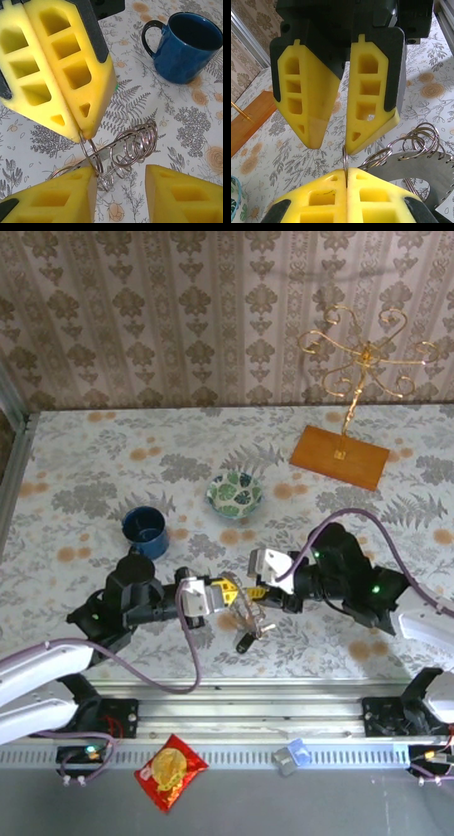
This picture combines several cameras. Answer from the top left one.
Prompt: Is the gripper going to be short of the blue mug near (185, 45) even after moving 0.13 m in the direction it points?
Response: yes

Prompt: Move the jaws to point at the blue mug near (185, 45): how far each way? Answer in a sentence.
Response: Move 0.092 m to the right and 0.019 m up to align with the blue mug near (185, 45).

